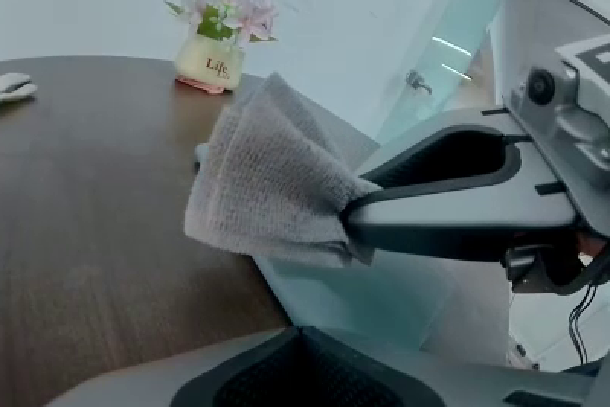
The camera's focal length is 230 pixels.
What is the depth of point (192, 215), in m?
0.09
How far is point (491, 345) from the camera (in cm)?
16.2
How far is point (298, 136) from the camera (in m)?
0.09
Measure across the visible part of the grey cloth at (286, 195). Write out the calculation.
Actual span ≈ 7.0 cm
Endpoints: (274, 256), (304, 105)
Span in pixels = √((304 − 274)² + (256 − 105)²) = 154 px
